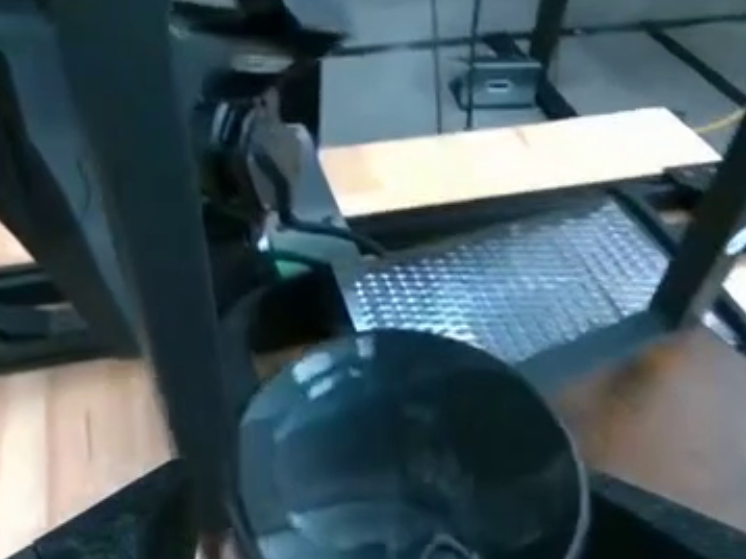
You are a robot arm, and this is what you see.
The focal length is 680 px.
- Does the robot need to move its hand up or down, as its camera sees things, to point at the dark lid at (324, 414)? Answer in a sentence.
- As shown by the wrist cam, the gripper reaches the dark lid at (324, 414) in aim by moving up.
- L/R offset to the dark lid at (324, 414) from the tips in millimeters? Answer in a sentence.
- The lateral offset of the dark lid at (324, 414) from the gripper fingertips is 9 mm left.
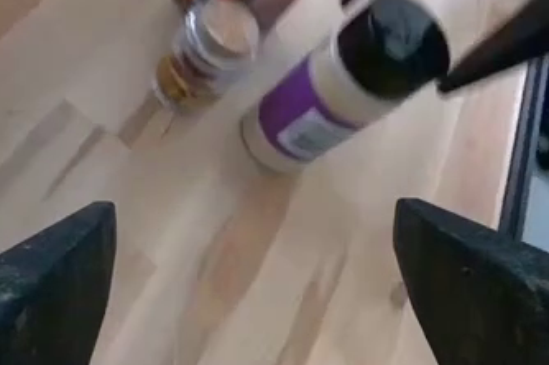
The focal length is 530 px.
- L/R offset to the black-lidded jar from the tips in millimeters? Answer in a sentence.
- The lateral offset of the black-lidded jar from the gripper fingertips is 48 mm right.
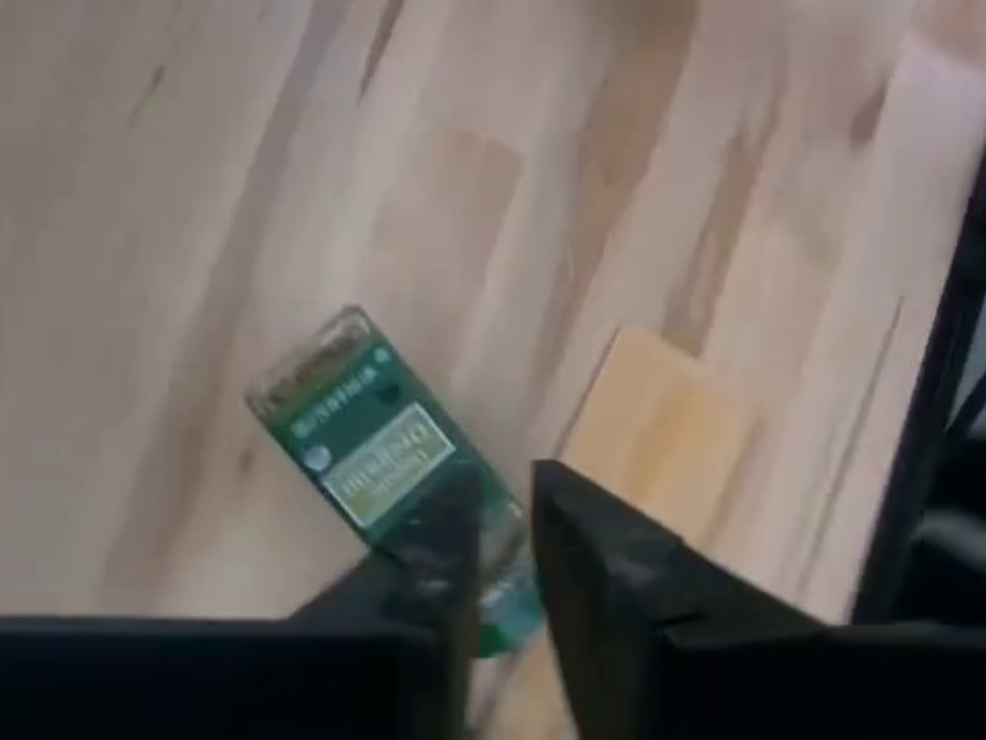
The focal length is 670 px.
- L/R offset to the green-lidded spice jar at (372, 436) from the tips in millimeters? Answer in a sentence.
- The lateral offset of the green-lidded spice jar at (372, 436) from the gripper fingertips is 28 mm left.
